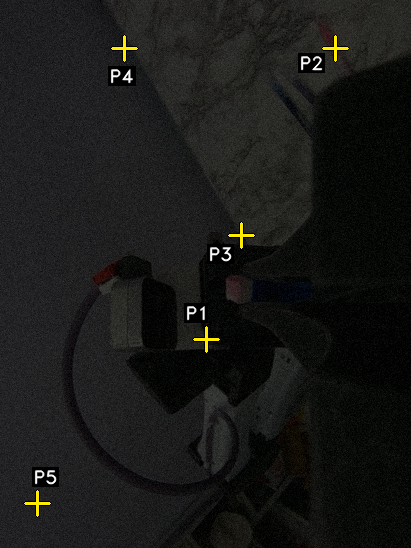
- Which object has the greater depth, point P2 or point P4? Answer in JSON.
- {"answer": "point P4"}
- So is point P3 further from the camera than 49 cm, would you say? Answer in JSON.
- {"answer": true}
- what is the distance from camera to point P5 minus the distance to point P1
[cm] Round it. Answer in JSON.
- {"answer_cm": 31}
